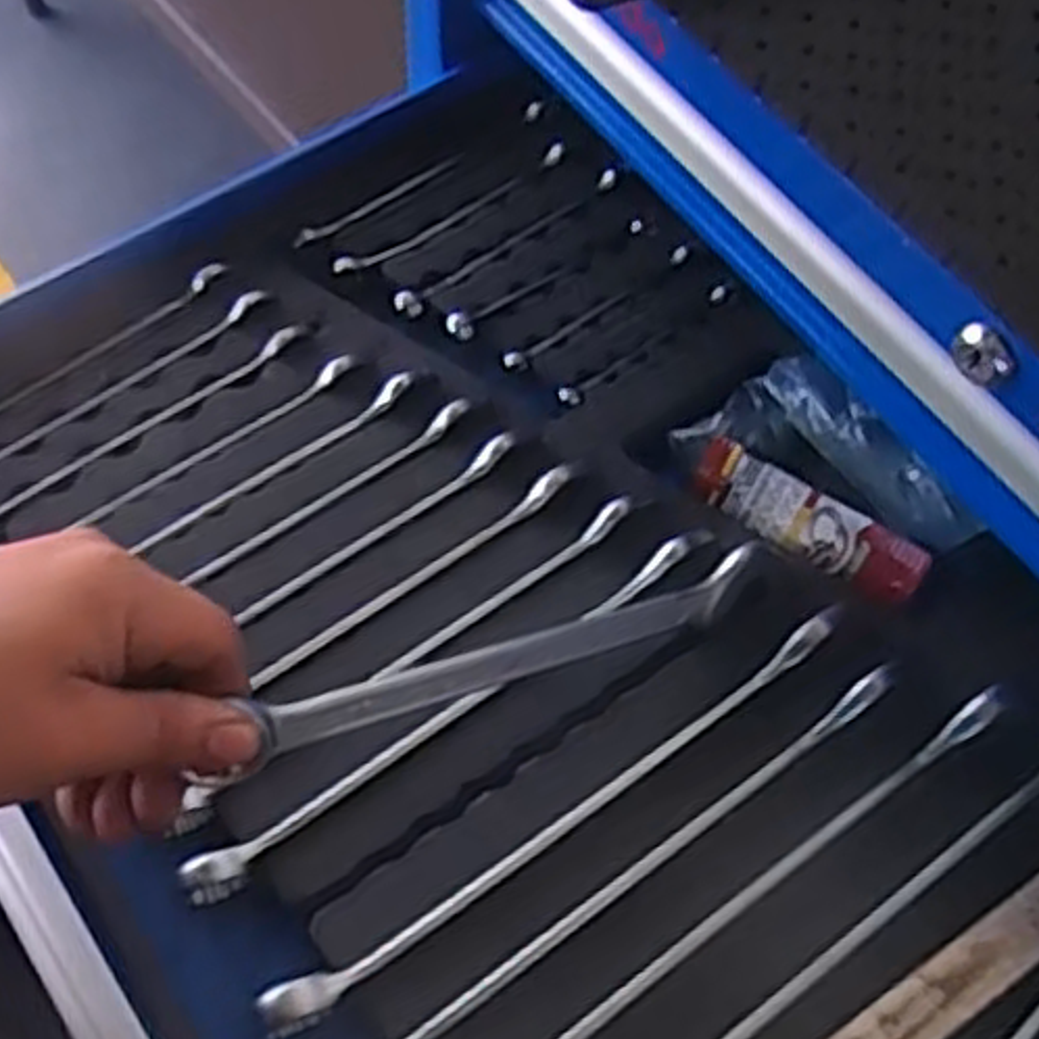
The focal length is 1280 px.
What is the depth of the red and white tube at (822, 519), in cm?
51.7
